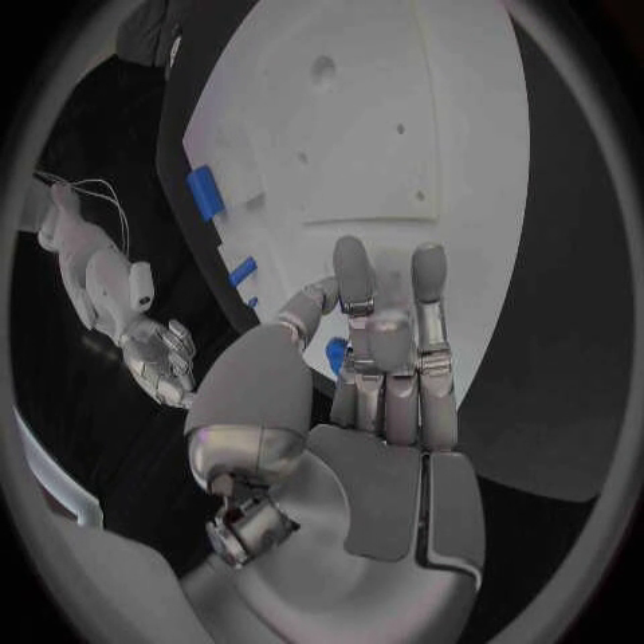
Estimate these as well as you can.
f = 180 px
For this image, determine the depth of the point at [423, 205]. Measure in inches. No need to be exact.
Approx. 3 in
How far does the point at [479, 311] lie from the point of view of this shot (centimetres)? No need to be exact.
Approx. 9 cm
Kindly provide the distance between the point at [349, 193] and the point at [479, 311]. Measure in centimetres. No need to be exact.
Approx. 10 cm
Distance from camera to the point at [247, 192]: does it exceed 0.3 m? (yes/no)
No
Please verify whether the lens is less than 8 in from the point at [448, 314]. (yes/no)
Yes
